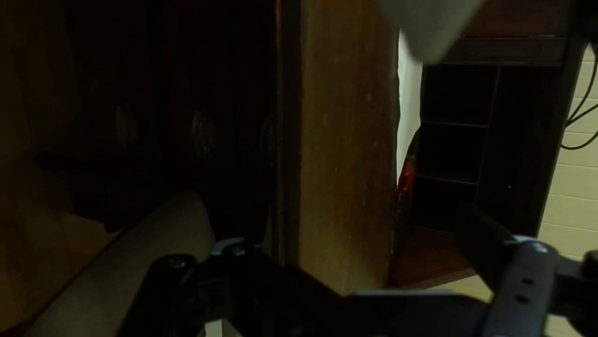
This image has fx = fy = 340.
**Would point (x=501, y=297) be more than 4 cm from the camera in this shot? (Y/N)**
Y

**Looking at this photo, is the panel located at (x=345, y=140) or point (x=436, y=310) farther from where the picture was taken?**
The panel located at (x=345, y=140)

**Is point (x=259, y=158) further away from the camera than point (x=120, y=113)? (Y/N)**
N

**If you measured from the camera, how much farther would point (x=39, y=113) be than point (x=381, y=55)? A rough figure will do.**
Approximately 45 cm

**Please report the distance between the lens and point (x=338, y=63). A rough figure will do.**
Approximately 23 cm

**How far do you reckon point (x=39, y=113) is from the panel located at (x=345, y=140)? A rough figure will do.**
Approximately 81 cm

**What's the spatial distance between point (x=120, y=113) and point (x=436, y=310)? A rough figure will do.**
Approximately 73 cm

